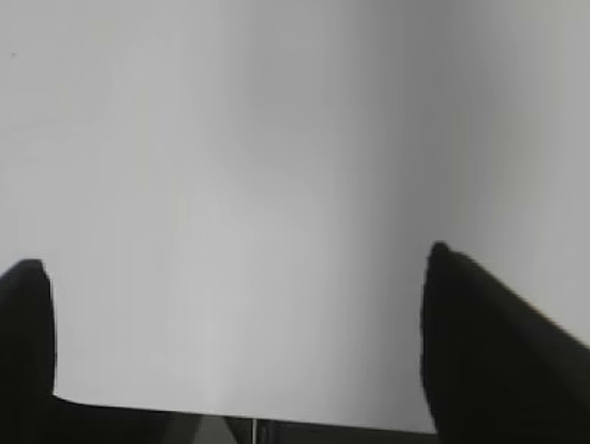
pixel (x=549, y=134) range from camera (cm): 32.0
camera-to-pixel (x=414, y=388) distance (cm): 32.9
3D distance between pixel (x=497, y=332) and pixel (x=302, y=79) (cm): 23.7
pixel (x=577, y=79) distance from lens (cm): 31.8
pixel (x=414, y=388)–pixel (x=211, y=309) distance (cm): 9.7
sensor-to-pixel (x=497, y=332) distance (cm): 9.7
sensor-to-pixel (x=534, y=296) distance (cm): 32.6
d(pixel (x=534, y=296), pixel (x=549, y=134)) (cm): 7.2
